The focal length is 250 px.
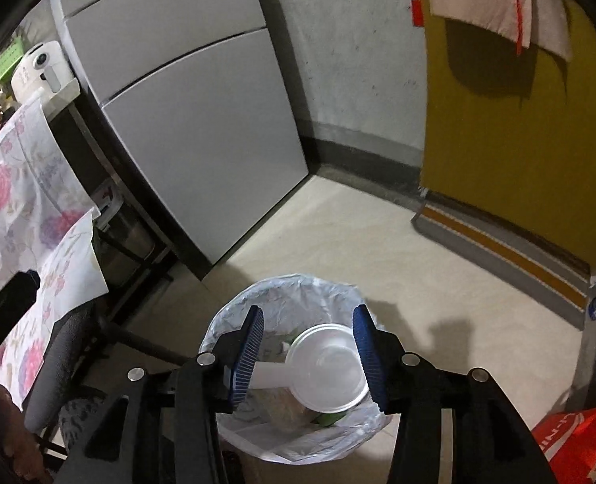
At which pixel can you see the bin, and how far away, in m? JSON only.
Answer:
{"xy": [304, 446], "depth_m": 0.234}

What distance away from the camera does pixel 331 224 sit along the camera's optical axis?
30.91 inches

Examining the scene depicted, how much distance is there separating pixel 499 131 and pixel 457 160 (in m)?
0.16

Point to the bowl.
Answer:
[328, 372]

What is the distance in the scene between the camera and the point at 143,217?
662 millimetres

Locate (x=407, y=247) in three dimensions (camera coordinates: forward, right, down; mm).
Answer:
(667, 320, 15)

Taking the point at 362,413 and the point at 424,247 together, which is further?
the point at 424,247

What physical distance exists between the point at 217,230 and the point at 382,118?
608 mm

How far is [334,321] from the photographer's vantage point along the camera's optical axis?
39.2 centimetres

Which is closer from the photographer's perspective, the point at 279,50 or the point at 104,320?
the point at 104,320

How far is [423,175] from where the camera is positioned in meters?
0.63

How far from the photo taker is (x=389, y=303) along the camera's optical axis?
0.58m

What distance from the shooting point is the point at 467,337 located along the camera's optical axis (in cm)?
46.5

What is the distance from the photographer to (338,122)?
0.77m

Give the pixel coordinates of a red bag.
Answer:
(574, 450)

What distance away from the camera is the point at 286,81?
75.1 cm

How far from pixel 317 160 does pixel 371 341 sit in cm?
97.2

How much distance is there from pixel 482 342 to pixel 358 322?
58.0 cm

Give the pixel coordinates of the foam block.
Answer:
(270, 374)

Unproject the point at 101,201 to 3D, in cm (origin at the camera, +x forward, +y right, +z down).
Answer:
(57.4, -61.3, -13.4)

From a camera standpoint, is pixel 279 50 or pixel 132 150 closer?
pixel 132 150
